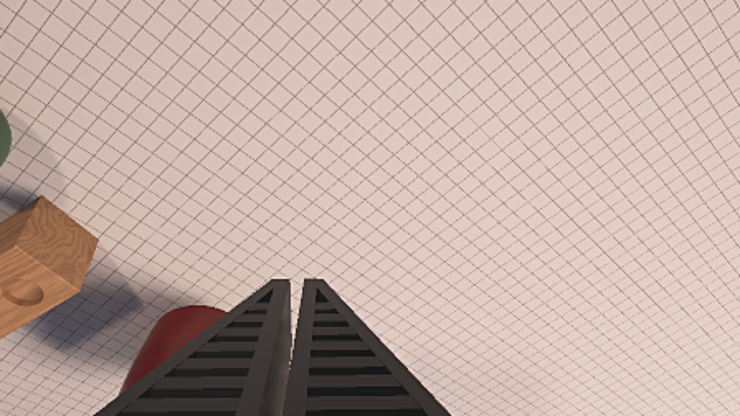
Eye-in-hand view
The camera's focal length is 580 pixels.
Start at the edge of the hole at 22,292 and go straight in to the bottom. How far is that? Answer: 4 mm.
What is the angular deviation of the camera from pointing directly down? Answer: 39°.
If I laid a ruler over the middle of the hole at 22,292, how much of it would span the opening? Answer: 18 mm.
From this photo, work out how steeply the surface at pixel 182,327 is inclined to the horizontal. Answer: 76°.
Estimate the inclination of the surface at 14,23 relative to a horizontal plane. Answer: 0°.
